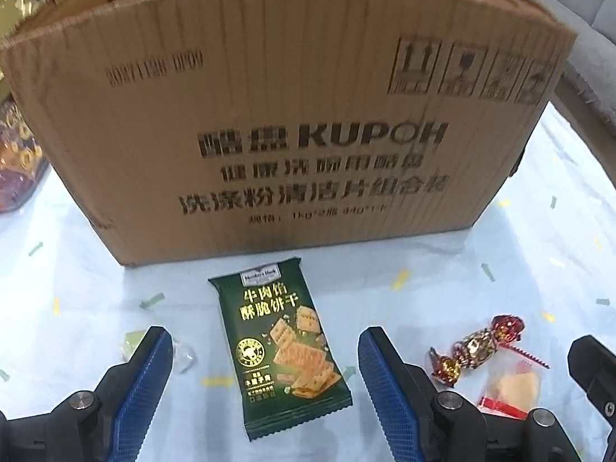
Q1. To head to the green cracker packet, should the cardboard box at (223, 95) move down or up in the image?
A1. down

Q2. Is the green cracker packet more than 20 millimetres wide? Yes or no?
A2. Yes.

